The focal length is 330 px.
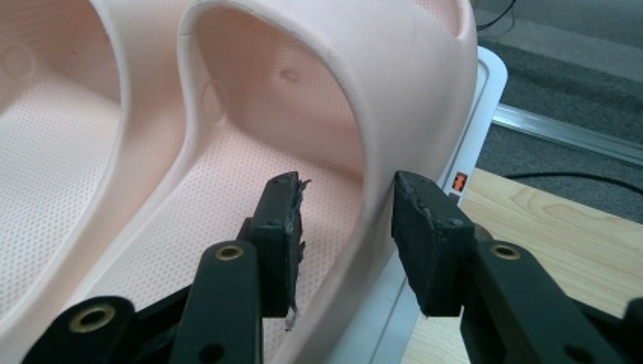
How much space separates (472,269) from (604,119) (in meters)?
1.409

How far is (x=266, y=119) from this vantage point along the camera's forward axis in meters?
0.163

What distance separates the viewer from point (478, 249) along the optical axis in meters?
0.069

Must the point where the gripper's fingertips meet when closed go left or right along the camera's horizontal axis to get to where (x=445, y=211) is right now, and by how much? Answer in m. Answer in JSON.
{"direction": "right", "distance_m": 0.020}

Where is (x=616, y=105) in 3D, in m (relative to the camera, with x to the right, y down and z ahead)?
(1.019, -0.263, 1.128)

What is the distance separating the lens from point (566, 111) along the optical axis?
113.1 centimetres

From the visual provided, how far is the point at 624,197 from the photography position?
0.977 m

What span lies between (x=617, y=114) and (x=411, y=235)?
1.444 m

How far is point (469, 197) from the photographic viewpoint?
32.8cm

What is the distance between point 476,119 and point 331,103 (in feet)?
0.243

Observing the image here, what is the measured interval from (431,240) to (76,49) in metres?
0.195

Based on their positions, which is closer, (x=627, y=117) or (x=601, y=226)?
(x=601, y=226)

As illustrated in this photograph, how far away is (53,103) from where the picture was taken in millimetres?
162

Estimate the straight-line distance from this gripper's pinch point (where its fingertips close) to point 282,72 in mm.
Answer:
84

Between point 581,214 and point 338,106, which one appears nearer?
point 338,106

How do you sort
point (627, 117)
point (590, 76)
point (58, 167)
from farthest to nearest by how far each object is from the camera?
point (590, 76)
point (627, 117)
point (58, 167)

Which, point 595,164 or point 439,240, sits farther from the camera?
point 595,164

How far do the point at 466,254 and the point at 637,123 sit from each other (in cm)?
145.6

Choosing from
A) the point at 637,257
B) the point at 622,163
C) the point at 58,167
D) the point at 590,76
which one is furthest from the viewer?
the point at 590,76

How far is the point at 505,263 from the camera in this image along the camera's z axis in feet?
0.210

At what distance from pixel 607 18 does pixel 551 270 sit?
5.108 ft

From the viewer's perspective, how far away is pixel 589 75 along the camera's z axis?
1.197 meters

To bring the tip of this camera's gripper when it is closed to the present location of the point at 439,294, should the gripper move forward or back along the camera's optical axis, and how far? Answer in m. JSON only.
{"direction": "back", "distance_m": 0.038}

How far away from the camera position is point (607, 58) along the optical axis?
1.226 meters

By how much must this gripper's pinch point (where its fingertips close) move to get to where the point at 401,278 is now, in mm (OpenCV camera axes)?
(23, 32, 18)

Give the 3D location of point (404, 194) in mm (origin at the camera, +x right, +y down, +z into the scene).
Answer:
(22, 4, 87)

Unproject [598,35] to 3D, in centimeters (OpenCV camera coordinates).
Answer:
(108.1, -56.9, 127.6)
